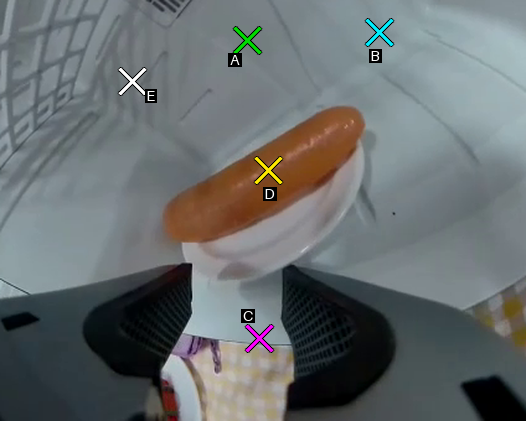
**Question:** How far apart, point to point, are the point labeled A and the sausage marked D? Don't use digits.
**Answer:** one hundred twenty-one millimetres

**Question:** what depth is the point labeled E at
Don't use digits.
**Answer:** one hundred thirty-five millimetres

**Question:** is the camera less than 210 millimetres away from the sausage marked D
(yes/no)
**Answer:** yes

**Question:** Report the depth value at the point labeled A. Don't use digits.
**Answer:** one hundred twenty-one millimetres

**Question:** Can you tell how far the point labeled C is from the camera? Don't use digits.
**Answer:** one hundred thirteen millimetres

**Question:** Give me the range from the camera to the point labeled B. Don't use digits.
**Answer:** one hundred seven millimetres

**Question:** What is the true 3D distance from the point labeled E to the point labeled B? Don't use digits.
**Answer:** two hundred forty-four millimetres

